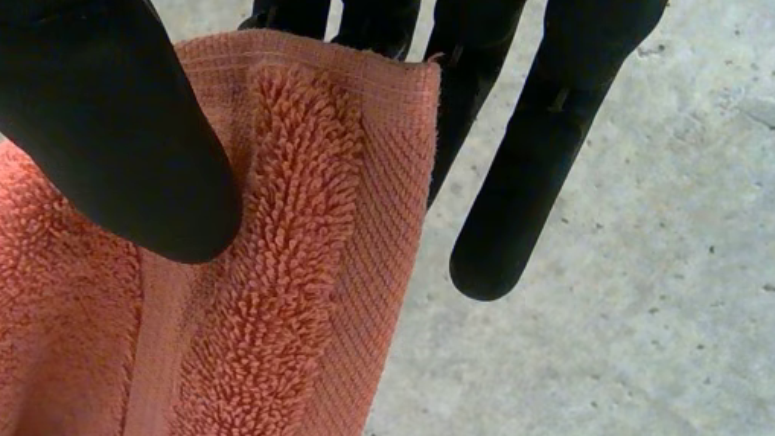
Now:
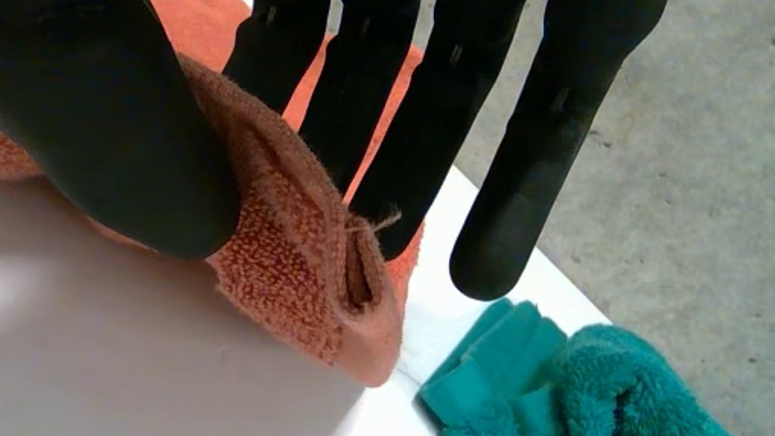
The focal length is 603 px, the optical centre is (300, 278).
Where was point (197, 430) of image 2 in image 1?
out of view
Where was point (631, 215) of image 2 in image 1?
out of view
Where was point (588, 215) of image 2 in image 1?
out of view
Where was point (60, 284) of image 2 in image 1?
out of view
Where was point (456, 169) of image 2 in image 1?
out of view
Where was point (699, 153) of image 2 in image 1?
out of view
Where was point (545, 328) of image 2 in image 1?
out of view
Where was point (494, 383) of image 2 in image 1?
out of view
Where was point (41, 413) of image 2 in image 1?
out of view
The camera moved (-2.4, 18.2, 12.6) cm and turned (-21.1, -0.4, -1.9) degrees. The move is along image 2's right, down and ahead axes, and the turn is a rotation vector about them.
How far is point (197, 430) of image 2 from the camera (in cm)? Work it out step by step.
In image 1: out of view, so can't triangulate
Depth by eye ≈ 16.4 cm
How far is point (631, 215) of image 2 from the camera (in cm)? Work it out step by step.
In image 1: out of view, so can't triangulate
Depth by eye ≈ 55.4 cm
